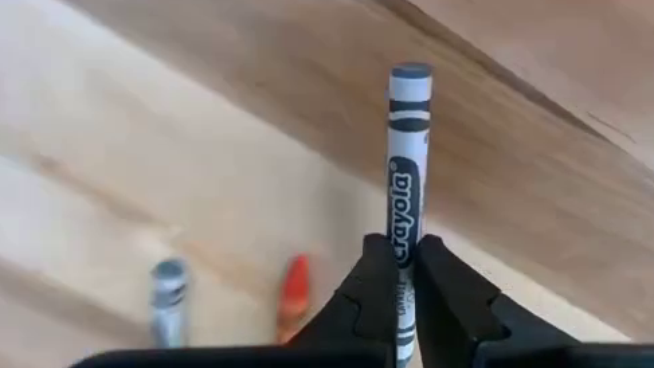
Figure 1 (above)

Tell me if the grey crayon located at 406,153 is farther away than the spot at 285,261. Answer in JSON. {"result": false}
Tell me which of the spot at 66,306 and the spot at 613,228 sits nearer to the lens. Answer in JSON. {"result": "spot at 613,228"}
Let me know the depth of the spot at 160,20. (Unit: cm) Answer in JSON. {"result_cm": 10.8}
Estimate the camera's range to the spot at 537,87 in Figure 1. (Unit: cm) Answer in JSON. {"result_cm": 10.0}
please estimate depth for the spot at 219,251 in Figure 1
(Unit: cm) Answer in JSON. {"result_cm": 13.6}
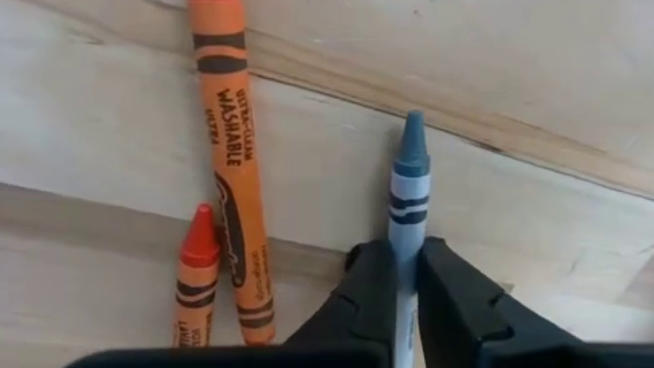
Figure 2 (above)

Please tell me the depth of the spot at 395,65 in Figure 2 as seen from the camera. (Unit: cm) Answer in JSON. {"result_cm": 8.1}
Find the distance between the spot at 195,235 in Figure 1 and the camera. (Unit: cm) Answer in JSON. {"result_cm": 13.4}
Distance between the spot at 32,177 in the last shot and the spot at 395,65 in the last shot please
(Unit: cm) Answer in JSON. {"result_cm": 7.0}
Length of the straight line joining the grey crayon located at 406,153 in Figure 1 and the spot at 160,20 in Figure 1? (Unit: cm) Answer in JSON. {"result_cm": 6.7}
